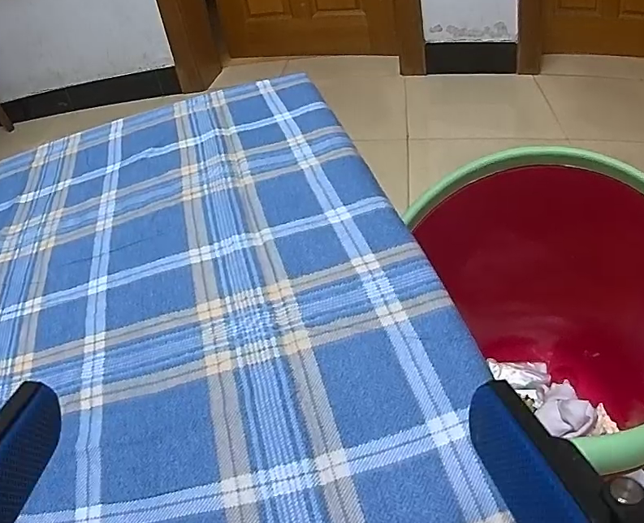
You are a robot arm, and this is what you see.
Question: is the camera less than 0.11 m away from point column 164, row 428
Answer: nope

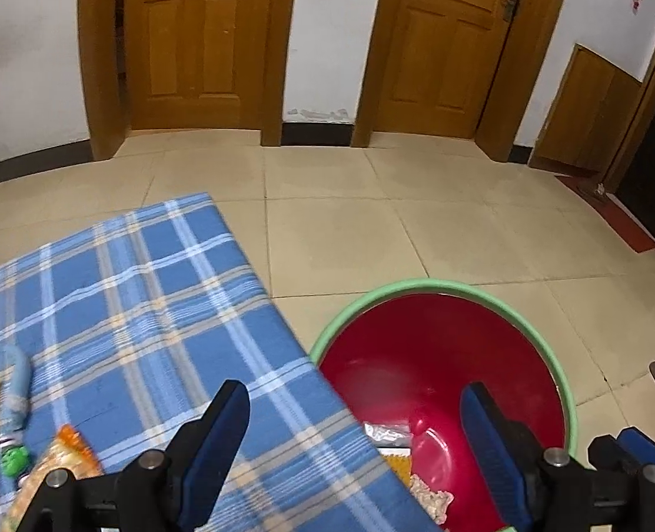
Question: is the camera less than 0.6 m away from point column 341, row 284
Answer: nope

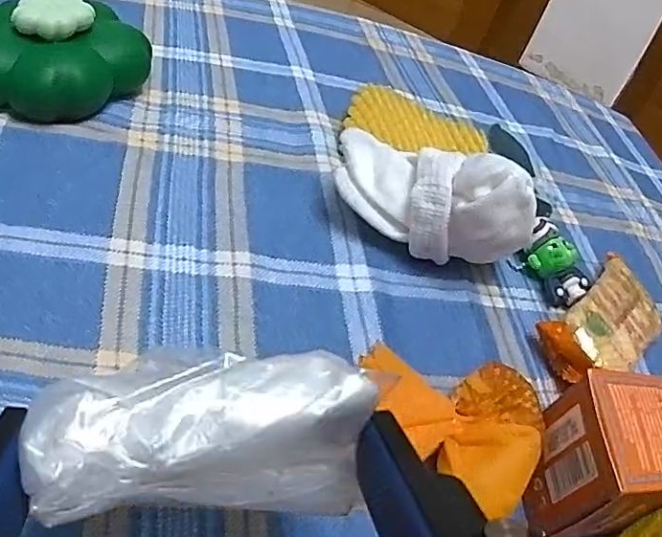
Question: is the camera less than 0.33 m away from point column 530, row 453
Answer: yep

